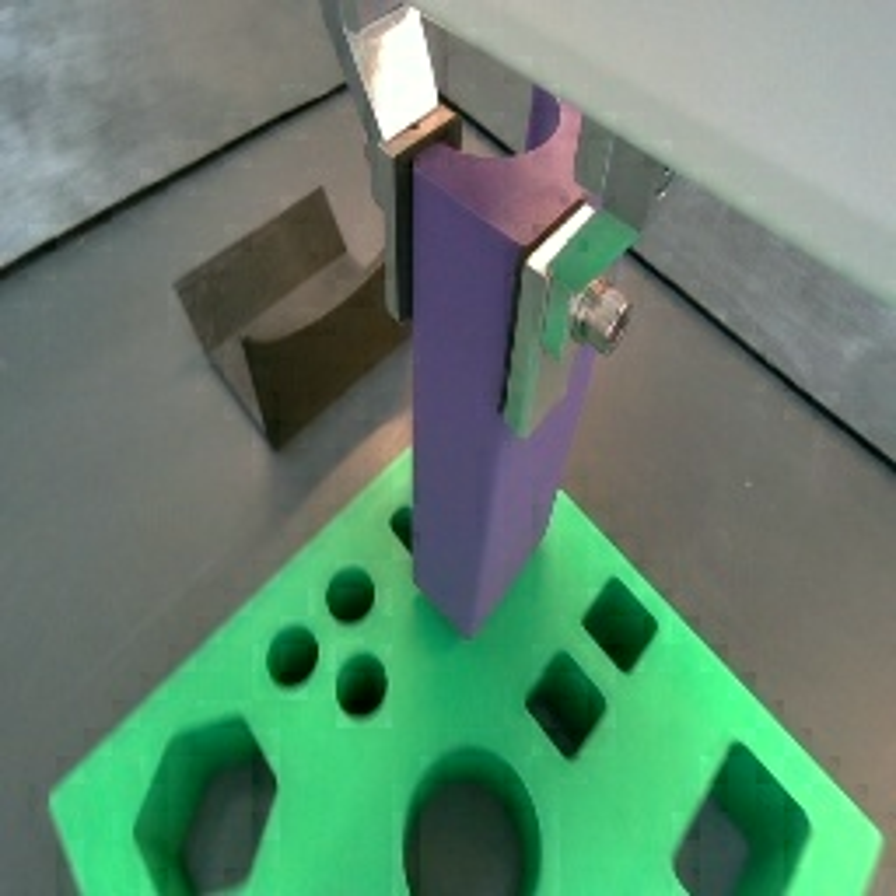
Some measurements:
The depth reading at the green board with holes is 218 mm.
